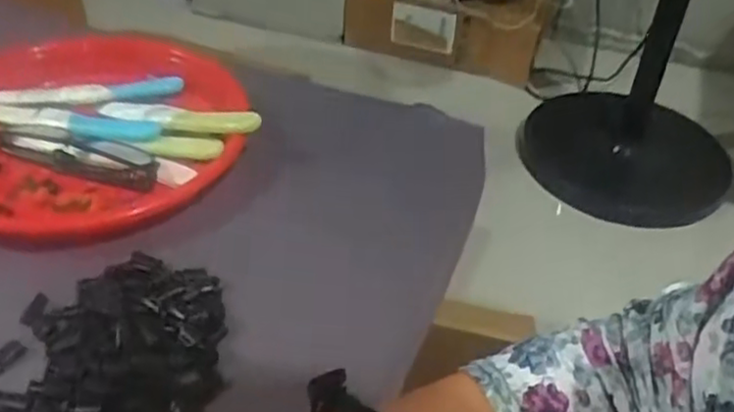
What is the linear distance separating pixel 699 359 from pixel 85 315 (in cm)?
33.7

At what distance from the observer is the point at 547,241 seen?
1348 millimetres

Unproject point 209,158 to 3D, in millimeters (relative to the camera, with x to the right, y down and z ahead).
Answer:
(-128, -39, 573)

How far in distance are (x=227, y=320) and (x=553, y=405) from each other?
0.206 metres

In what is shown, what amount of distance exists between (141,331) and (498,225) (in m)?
0.936

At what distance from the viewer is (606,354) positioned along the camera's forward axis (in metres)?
0.360

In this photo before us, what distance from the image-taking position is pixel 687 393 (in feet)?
1.059

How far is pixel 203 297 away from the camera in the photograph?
456mm

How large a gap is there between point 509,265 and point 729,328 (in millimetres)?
1039

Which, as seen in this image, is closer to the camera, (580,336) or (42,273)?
(580,336)

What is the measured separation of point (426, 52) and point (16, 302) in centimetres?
157.5

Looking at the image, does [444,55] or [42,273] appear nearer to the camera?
[42,273]

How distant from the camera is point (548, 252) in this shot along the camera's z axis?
1.362 metres

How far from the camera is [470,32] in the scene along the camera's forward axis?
6.314 ft

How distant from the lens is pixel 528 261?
1347mm

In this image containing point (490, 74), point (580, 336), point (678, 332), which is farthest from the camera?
point (490, 74)

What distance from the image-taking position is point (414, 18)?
184.7 centimetres

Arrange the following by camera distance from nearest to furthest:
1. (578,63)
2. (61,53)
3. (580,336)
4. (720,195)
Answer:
(580,336) < (61,53) < (720,195) < (578,63)

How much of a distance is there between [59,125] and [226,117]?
0.136 m

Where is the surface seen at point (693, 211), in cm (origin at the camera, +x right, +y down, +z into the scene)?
(71.2, 1.2, 154.5)

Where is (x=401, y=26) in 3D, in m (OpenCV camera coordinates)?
(0.089, -0.459, 1.817)

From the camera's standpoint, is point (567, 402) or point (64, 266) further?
point (64, 266)

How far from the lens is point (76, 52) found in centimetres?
63.4
